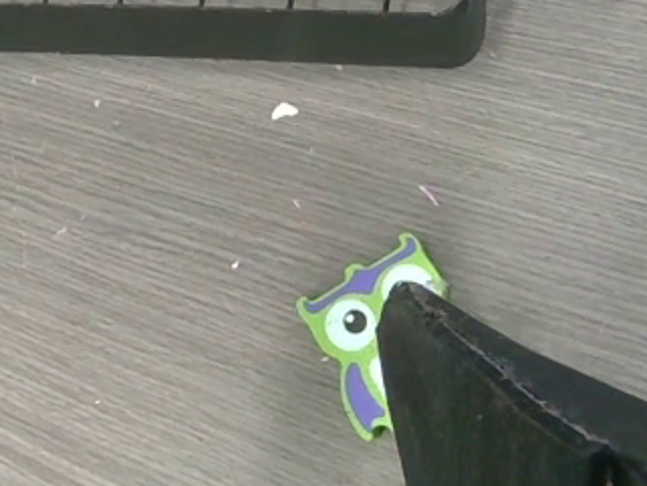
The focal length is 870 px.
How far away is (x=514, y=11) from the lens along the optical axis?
13.04 inches

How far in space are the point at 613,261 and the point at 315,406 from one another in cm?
11.3

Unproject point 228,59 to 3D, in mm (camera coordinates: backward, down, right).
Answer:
(-351, -75, -39)

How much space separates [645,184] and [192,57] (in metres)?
0.169

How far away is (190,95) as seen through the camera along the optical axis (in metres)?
0.353

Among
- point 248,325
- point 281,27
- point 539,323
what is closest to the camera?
point 281,27

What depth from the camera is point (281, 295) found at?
0.333 metres

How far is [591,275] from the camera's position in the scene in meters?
0.312

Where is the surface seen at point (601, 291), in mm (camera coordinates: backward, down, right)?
(-311, 16, 90)

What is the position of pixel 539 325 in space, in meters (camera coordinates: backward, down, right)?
(-0.313, 0.027, 0.071)

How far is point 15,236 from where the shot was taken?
14.16 inches

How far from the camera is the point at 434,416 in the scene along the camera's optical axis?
0.126 m

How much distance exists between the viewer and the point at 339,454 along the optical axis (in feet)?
1.049

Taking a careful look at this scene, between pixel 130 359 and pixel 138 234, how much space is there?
1.97 inches

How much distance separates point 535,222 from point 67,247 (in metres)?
0.182

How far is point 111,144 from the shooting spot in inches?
14.04

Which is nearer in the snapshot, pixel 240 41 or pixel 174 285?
pixel 240 41

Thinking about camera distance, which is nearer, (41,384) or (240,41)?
(240,41)

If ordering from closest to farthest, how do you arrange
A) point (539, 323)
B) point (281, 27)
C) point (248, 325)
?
point (281, 27) < point (539, 323) < point (248, 325)

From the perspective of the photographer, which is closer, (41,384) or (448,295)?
(448,295)

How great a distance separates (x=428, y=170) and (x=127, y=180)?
0.394 ft

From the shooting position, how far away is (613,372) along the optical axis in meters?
0.307
